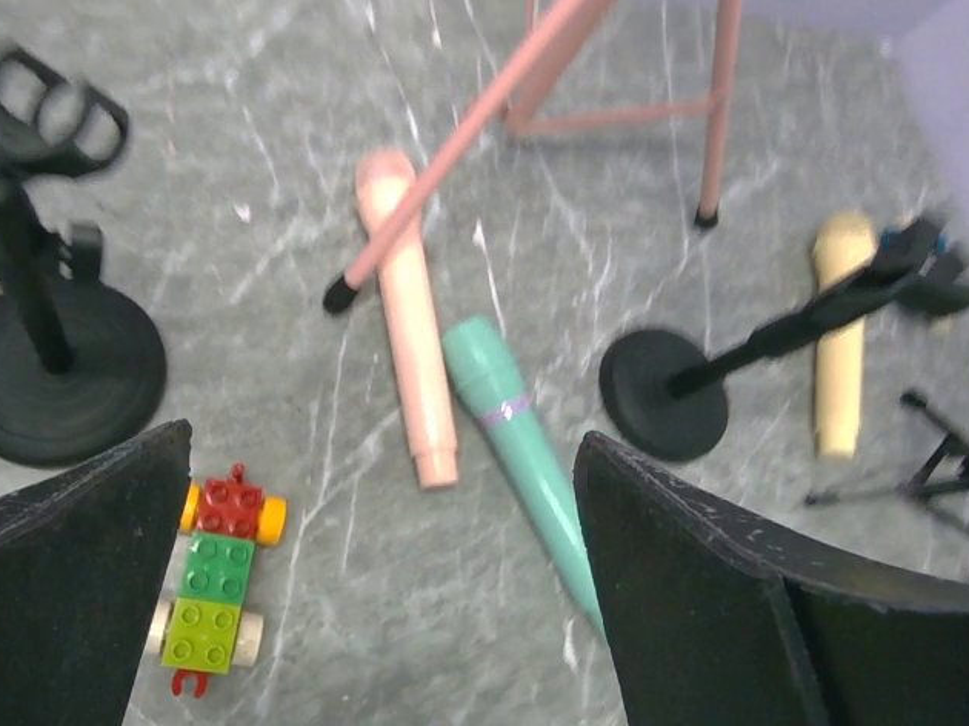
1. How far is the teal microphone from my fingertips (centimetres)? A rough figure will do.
About 29 centimeters
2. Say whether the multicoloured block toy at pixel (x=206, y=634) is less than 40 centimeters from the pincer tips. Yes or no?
Yes
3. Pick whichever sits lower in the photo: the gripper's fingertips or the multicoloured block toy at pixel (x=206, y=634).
The multicoloured block toy at pixel (x=206, y=634)
